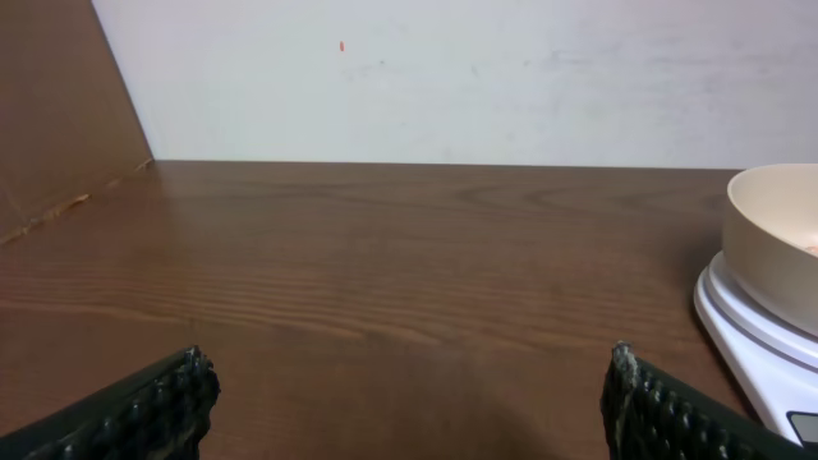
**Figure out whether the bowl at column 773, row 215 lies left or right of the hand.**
right

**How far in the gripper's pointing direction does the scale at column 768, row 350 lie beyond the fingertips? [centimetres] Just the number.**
13.7

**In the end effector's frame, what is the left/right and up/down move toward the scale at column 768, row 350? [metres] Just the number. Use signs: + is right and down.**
(0.234, 0.116)

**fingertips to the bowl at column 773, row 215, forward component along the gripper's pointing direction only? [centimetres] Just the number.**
23.5

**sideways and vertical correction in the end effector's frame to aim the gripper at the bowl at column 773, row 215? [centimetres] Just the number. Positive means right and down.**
(29.4, 6.3)

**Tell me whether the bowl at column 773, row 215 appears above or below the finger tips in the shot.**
above

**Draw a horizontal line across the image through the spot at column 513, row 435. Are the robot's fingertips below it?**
no

